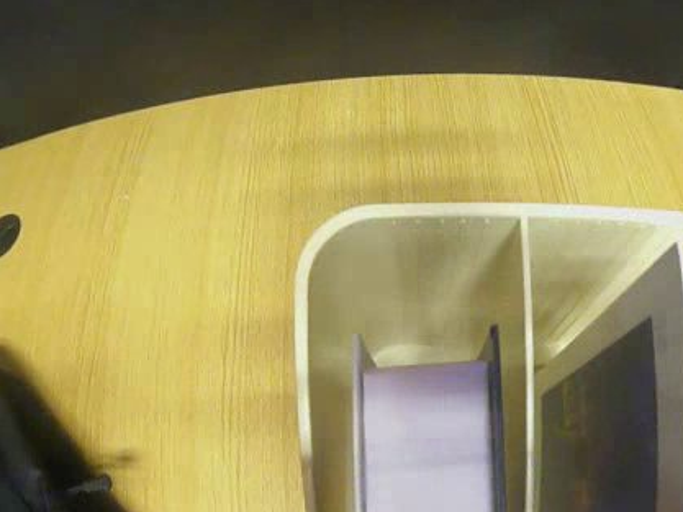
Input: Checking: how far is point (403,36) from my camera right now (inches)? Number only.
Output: 15.7
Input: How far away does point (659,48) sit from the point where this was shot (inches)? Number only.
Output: 14.1
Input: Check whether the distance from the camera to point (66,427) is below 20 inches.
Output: Yes.
